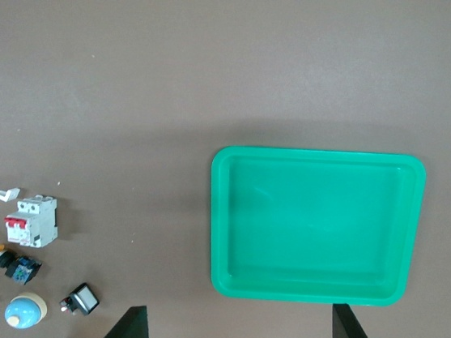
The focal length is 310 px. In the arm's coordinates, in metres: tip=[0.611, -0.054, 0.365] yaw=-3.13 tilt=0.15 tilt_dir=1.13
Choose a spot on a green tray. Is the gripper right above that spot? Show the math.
Green tray: pixel (313, 226)
Going straight down, the gripper lands at: (266, 177)
Offset right in the picture ~ 0.080 m
Offset up in the picture ~ -0.086 m
Picture right, in the arm's axes = (cos(yaw), sin(yaw)) = (cos(-3.13), sin(-3.13)) = (-1.000, -0.012)
Picture up, in the arm's axes = (-sin(yaw), cos(yaw)) = (0.012, -1.000)
Move = offset right * picture right + offset up * picture up = 0.080 * (-1.000, -0.012) + (-0.086) * (0.012, -1.000) = (-0.081, 0.085) m
Goal = tip + move = (0.611, -0.054) + (-0.081, 0.085) = (0.530, 0.031) m
Distance to move = sqrt((-0.081)**2 + 0.085**2) = 0.117 m
Lined up (within 0.02 m)? 0.117 >= 0.02, so no
